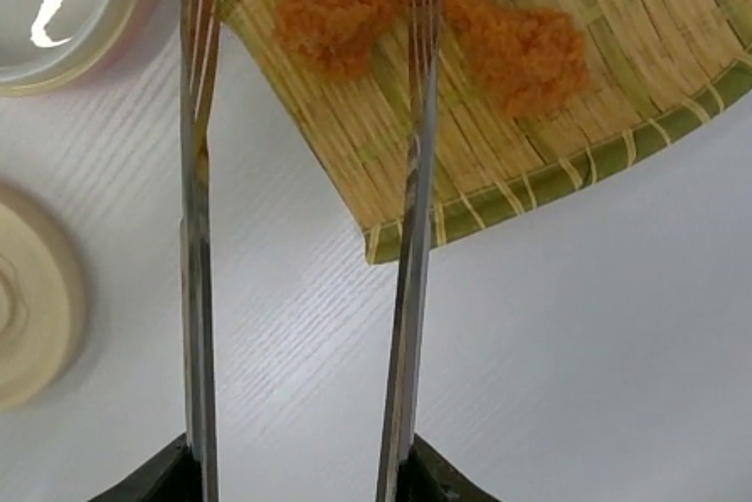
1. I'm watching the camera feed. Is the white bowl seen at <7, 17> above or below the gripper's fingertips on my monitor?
above
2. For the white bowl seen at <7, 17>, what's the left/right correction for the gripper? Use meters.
left: 0.120
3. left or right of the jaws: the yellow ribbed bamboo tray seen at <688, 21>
right
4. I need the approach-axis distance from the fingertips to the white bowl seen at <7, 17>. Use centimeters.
19.5
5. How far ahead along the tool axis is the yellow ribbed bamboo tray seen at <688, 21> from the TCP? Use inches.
7.7
